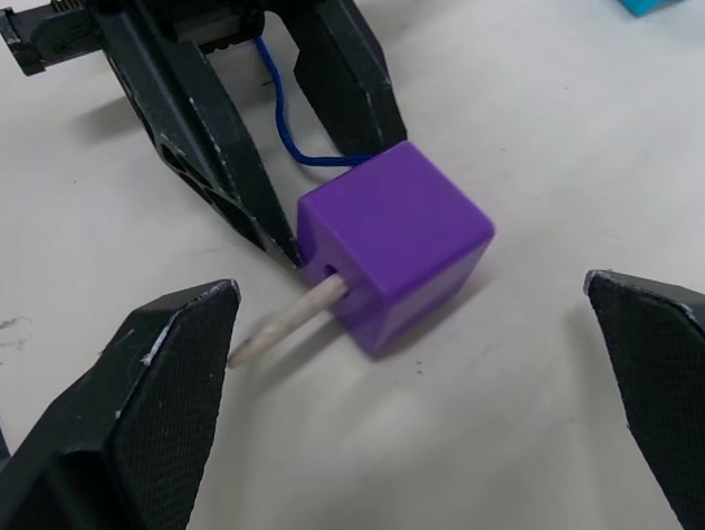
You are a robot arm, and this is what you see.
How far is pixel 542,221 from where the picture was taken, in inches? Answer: about 5.0 in
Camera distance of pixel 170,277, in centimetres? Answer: about 12.4 cm
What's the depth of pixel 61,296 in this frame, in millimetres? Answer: about 123 mm
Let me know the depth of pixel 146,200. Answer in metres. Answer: about 0.133 m
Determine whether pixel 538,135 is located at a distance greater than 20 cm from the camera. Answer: no
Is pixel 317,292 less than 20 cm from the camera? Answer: yes
